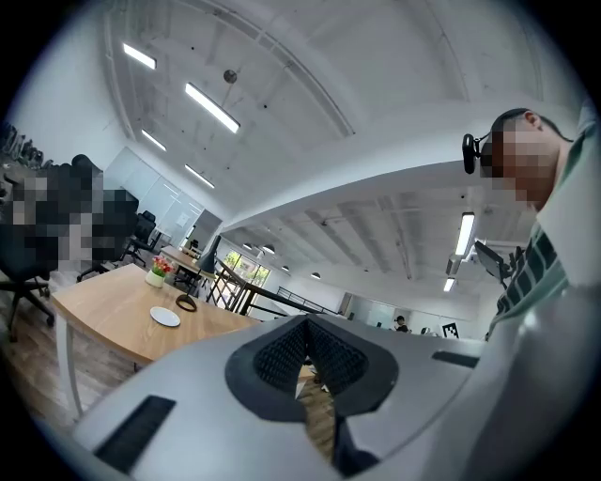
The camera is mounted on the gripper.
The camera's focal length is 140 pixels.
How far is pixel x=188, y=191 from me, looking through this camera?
Roughly 4.44 m.
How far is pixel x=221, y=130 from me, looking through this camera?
Roughly 2.80 m.
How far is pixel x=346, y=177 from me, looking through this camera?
Roughly 1.24 m.
